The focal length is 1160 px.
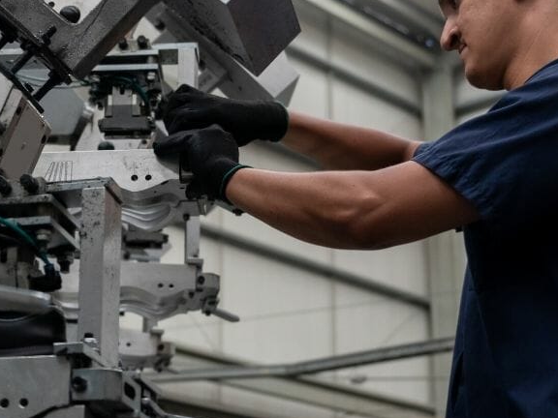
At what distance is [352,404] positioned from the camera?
8.40 meters

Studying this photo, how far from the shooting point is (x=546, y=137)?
50.0 inches

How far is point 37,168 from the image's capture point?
2.03m

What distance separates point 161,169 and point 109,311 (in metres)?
0.66

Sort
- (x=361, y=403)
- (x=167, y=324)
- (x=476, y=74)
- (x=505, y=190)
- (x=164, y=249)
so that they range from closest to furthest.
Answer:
1. (x=505, y=190)
2. (x=476, y=74)
3. (x=164, y=249)
4. (x=167, y=324)
5. (x=361, y=403)

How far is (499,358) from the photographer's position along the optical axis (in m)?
1.30

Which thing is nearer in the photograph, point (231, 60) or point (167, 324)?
point (231, 60)

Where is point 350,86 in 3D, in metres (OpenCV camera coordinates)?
(0.54, -0.94, 8.92)

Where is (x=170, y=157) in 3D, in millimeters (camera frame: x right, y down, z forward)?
(-154, -73, 1636)

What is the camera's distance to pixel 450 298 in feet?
29.5

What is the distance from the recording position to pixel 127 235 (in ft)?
10.3

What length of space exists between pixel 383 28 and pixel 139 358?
593cm

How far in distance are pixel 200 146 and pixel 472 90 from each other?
7987 millimetres

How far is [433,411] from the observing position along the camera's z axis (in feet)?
29.2

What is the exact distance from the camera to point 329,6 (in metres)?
8.46

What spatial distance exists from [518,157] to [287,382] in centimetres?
678

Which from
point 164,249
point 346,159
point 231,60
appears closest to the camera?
point 346,159

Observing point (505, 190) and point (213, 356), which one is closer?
point (505, 190)

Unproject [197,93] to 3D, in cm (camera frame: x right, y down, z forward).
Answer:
(-13, -18, 177)

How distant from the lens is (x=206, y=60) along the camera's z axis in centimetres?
283

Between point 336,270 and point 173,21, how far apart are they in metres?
5.64

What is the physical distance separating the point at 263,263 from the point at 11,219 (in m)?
6.19

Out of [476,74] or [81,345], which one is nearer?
[81,345]
